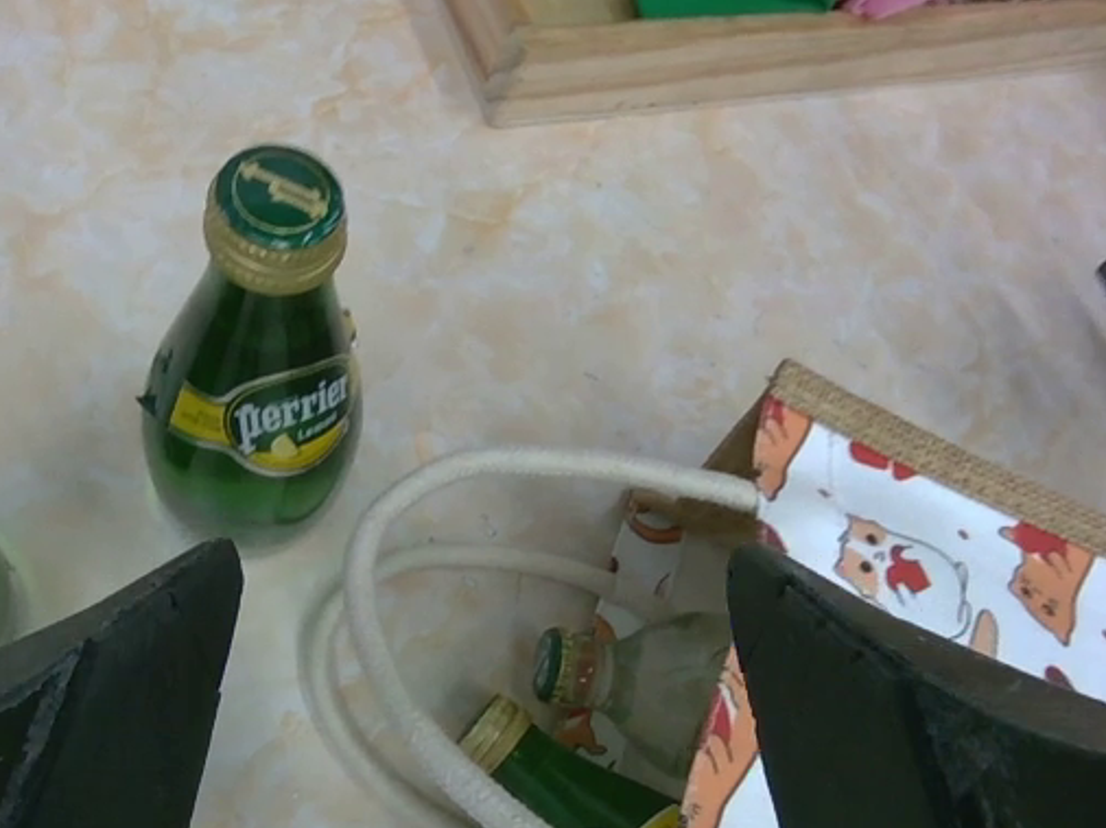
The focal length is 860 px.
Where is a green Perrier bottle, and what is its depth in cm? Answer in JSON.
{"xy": [252, 400], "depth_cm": 21.1}
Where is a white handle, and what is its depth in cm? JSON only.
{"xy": [490, 805], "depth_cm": 19.8}
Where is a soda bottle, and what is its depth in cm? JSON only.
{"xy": [650, 682], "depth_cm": 30.5}
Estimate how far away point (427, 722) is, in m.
0.204
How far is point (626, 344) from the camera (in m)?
0.407
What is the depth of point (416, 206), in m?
0.401
